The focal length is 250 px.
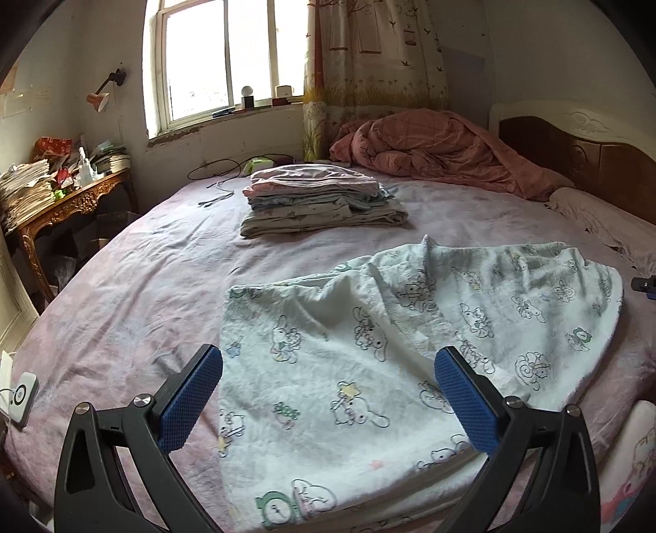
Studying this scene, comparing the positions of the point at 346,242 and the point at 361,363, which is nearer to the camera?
the point at 361,363

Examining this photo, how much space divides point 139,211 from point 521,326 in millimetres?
1766

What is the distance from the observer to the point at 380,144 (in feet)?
3.05

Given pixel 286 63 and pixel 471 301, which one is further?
pixel 286 63

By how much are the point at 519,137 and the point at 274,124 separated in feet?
4.76

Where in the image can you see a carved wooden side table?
(69, 204)

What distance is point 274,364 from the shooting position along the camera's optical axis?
0.23 meters

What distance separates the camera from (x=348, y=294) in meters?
0.28

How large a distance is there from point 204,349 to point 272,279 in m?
0.28

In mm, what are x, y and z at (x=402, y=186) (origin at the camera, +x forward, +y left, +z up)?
(771, -251, 287)

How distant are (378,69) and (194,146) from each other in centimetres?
110.4

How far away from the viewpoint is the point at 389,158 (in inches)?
35.54

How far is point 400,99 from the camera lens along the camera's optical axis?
111.0 centimetres

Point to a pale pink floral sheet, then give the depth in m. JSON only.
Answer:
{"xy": [163, 262], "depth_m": 0.433}

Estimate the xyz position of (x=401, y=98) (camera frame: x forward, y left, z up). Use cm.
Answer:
(110.8, -41.4, 97.5)

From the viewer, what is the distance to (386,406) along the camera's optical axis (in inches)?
7.10

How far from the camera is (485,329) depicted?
0.24m

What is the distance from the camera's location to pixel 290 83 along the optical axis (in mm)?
1165

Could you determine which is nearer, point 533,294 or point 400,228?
point 533,294
